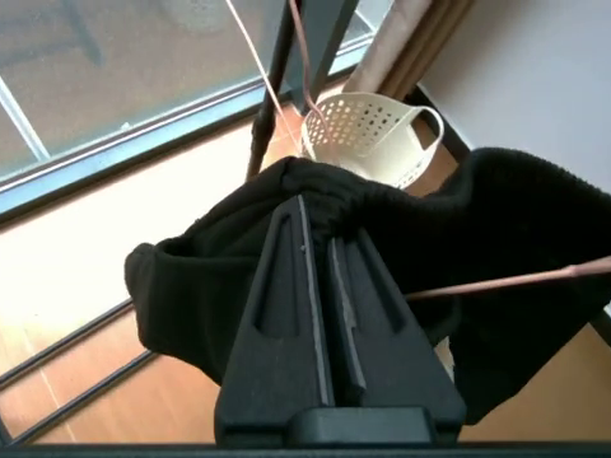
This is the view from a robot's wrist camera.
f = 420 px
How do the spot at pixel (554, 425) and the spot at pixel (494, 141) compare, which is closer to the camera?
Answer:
the spot at pixel (554, 425)
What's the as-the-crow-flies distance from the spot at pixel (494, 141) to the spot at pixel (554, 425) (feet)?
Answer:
That's roughly 3.5 feet.
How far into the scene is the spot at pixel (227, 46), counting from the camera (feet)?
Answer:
It's 4.4 feet away.
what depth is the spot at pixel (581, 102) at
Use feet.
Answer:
I'd say 4.6 feet.
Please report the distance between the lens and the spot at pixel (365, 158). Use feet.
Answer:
Maybe 5.2 feet.
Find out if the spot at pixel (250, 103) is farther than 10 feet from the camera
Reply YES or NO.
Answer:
NO.
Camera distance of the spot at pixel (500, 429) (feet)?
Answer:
About 4.5 feet from the camera.
